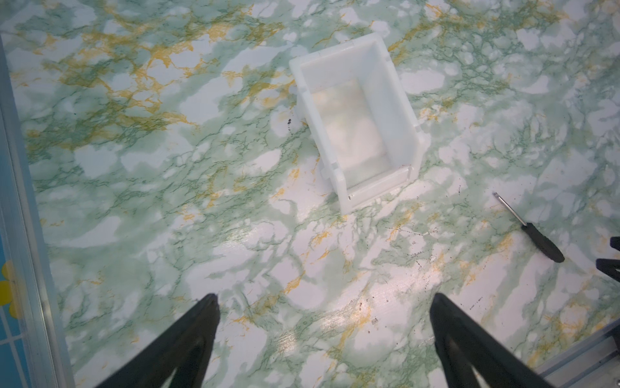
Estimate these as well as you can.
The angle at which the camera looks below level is 84 deg.
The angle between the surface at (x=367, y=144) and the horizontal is 1 deg.
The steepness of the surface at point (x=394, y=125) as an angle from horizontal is 89 deg.
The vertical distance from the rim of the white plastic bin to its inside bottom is 7.7cm.
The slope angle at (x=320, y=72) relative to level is 90 deg.
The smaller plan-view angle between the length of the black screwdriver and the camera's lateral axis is 46 deg.
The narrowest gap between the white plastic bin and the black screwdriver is 16.7cm.
